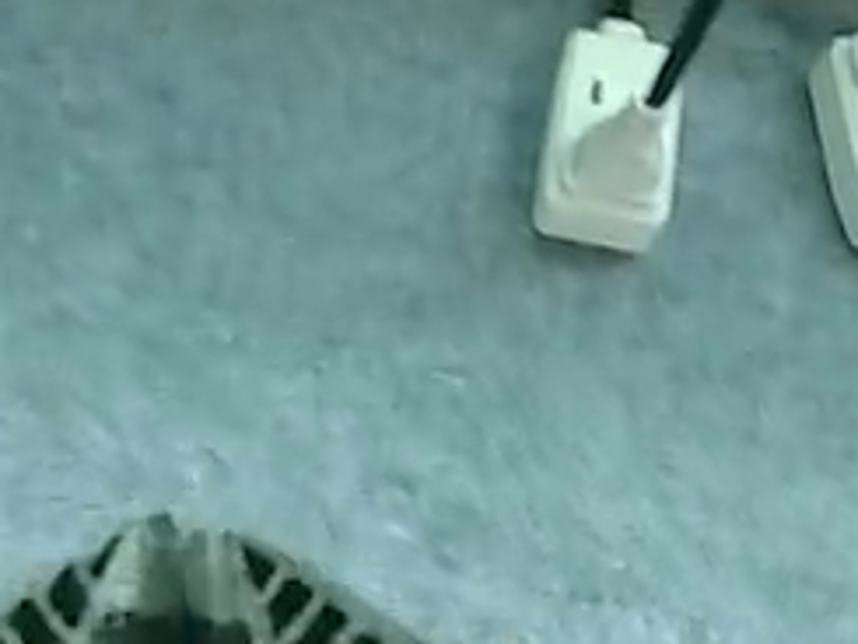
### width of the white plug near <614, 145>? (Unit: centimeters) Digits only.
3.2

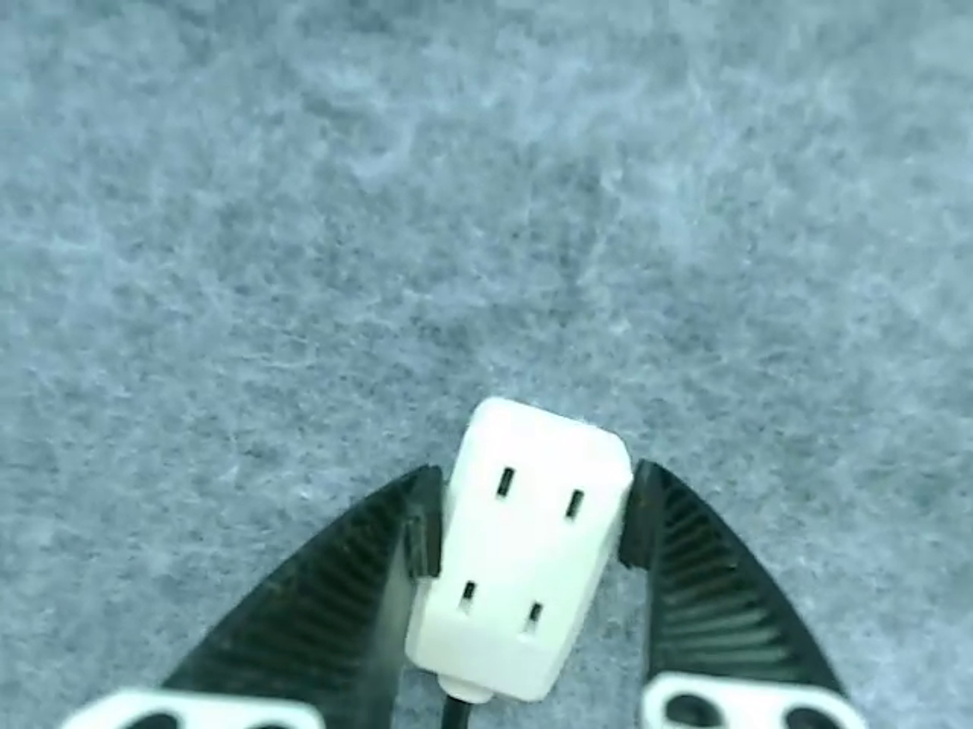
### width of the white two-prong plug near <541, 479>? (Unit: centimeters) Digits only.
2.6

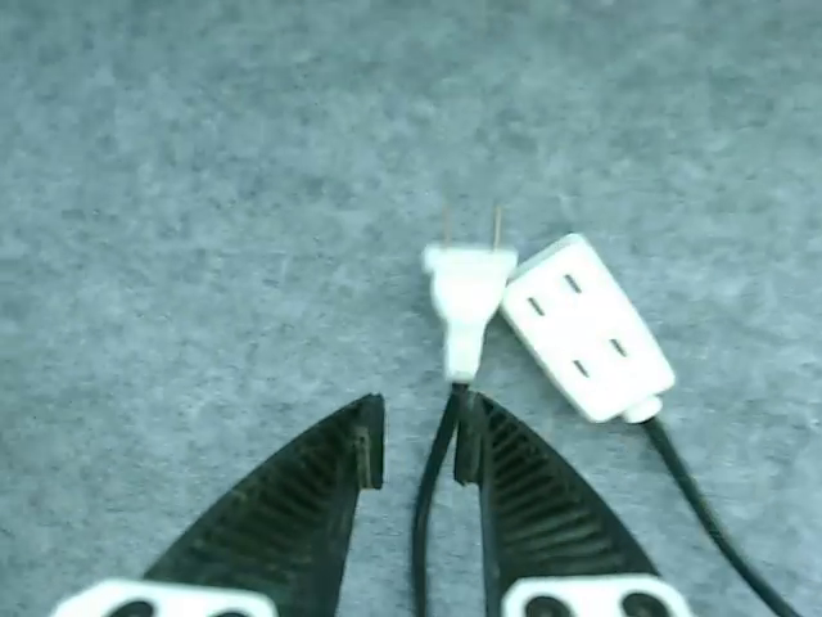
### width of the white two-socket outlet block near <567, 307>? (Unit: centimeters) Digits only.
3.2

